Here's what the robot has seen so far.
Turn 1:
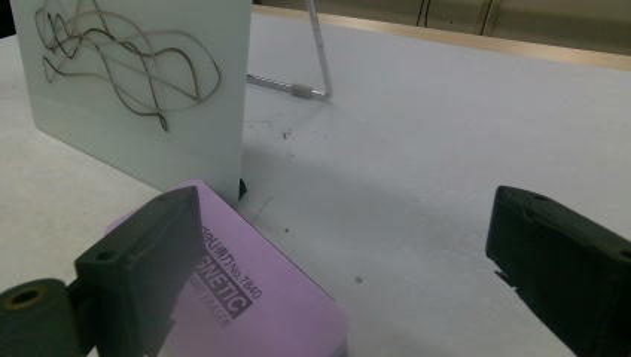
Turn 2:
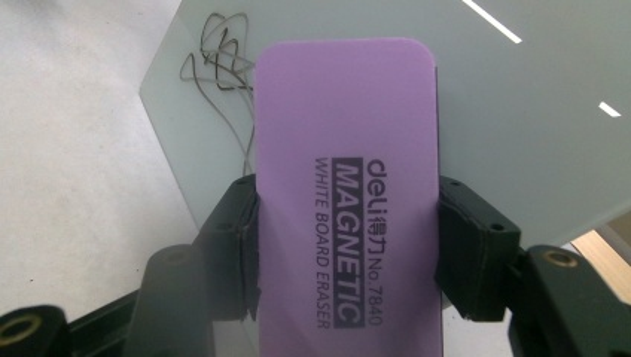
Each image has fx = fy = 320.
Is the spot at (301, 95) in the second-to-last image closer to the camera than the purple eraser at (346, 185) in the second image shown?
No
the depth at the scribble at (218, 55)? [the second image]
17.4 centimeters
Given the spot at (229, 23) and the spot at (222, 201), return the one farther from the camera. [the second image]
The spot at (229, 23)
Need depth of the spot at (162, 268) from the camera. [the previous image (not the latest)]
6.9 centimeters
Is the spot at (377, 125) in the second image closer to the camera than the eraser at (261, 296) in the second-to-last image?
Yes
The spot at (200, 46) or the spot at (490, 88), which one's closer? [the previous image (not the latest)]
The spot at (200, 46)
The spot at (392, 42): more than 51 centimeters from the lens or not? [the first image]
No
